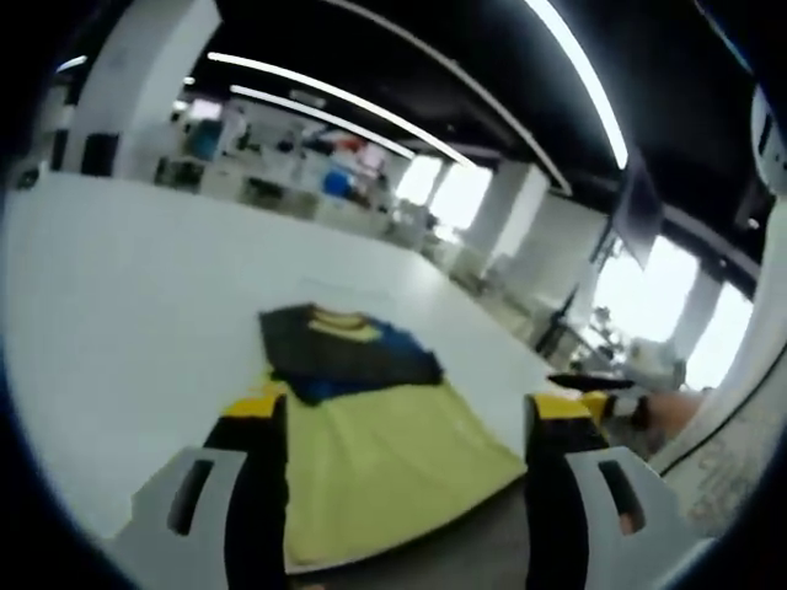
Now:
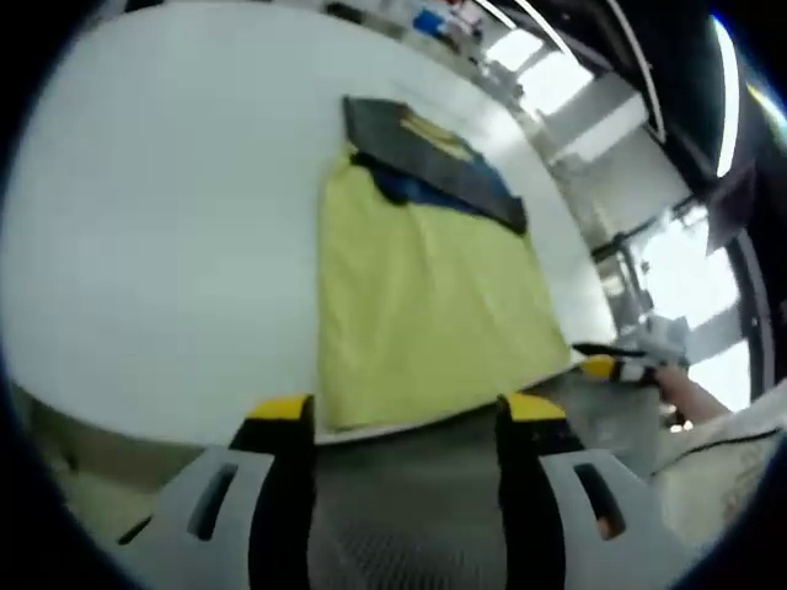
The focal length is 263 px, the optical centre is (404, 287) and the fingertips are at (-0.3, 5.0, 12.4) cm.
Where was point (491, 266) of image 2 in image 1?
[408, 426]
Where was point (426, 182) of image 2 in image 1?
[333, 380]
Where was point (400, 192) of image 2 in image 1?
[314, 395]
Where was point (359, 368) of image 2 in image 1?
[301, 529]
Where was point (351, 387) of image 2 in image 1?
[302, 537]
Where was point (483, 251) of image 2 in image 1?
[400, 417]
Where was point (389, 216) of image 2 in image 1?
[308, 417]
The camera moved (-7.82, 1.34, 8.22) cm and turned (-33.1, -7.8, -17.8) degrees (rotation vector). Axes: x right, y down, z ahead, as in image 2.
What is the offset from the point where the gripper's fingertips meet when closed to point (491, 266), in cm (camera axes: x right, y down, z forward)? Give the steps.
Same point in image 1: (408, 426)
Lens distortion: too large to triangulate
Estimated depth ≈ 30.9 cm
Right of the camera ≈ 10.7 cm
Down from the camera ≈ -2.6 cm
Offset = (right, down, depth) - fingertips = (10.7, -2.6, 30.9) - (-0.3, 5.0, 12.4) = (11.0, -7.6, 18.5) cm
Between the fingers? no
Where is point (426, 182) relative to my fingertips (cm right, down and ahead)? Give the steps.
Same point in image 1: (333, 380)
Lens distortion: too large to triangulate
Estimated depth ≈ 29.4 cm
Right of the camera ≈ 2.6 cm
Down from the camera ≈ -12.5 cm
Offset = (right, down, depth) - fingertips = (2.6, -12.5, 29.4) - (-0.3, 5.0, 12.4) = (2.9, -17.5, 17.0) cm
Between the fingers? no
